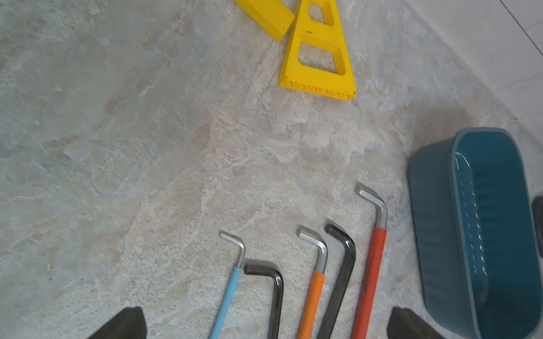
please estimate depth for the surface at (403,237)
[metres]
0.339 m
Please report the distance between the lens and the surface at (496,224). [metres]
0.387 m
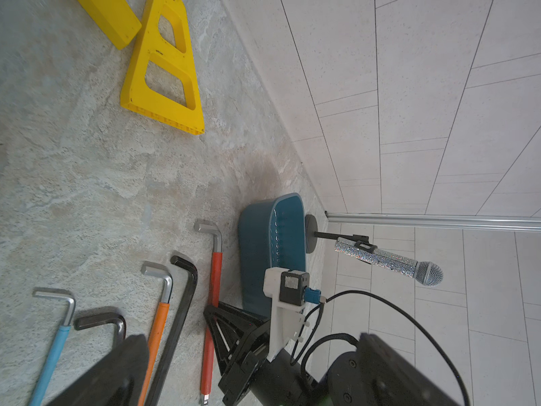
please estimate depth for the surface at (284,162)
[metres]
0.536 m
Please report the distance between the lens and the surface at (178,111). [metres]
0.240 m
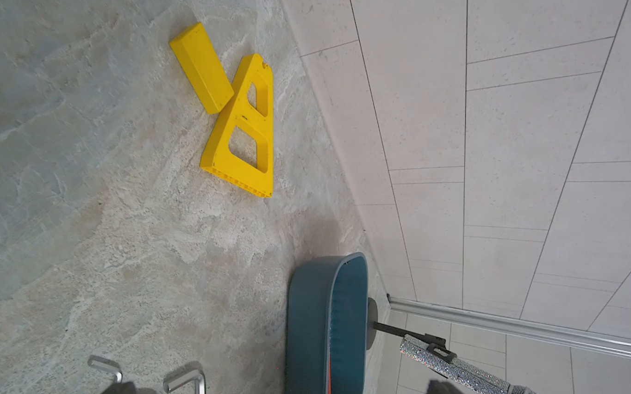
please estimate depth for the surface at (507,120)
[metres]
0.451 m
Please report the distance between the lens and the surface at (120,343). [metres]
0.196 m
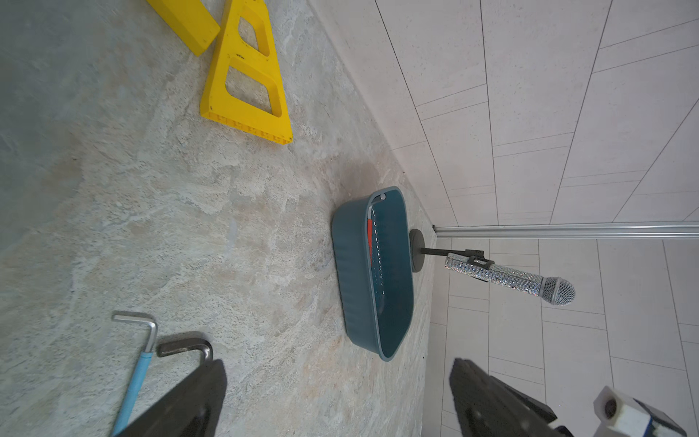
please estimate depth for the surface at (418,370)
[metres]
0.703 m
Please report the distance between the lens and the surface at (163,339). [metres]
0.183 m
